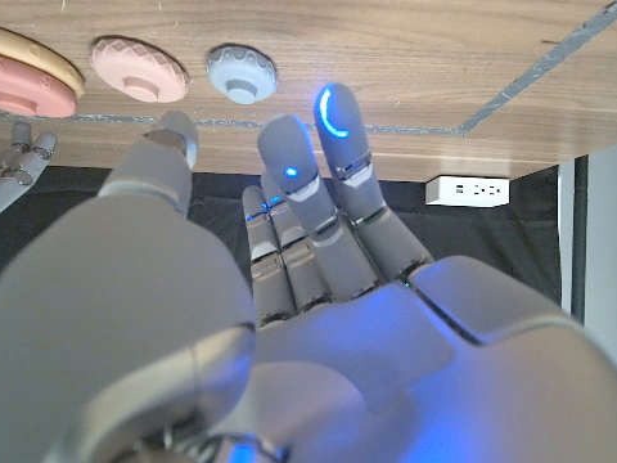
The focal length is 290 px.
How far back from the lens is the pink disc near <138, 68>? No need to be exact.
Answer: ~24cm.
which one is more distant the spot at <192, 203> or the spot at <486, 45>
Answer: The spot at <192, 203>.
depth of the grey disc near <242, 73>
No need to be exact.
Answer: ~24cm.
